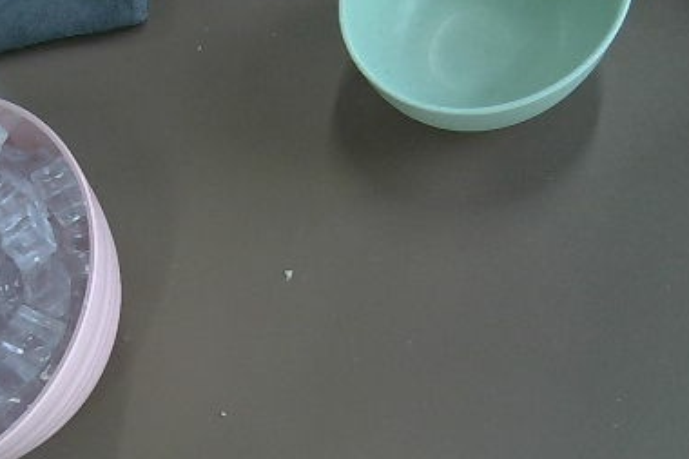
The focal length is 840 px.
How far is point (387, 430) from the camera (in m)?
0.414
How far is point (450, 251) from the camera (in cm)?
42.6
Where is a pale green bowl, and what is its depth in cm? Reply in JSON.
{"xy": [475, 22], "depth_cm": 43.8}
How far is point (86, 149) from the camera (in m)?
0.507
